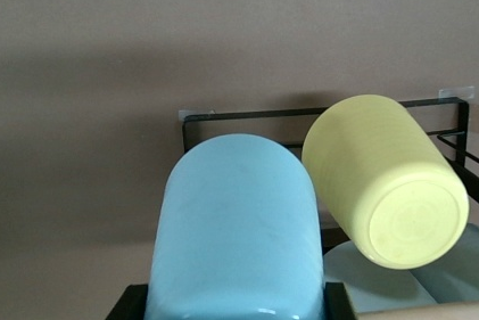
If each half of the frame held a separate inventory, which half's inventory, left or right, would be missing the yellow plastic cup? Answer: left
Would a gripper nudging the yellow plastic cup straight to the image's vertical midline push it right or left? Answer: left
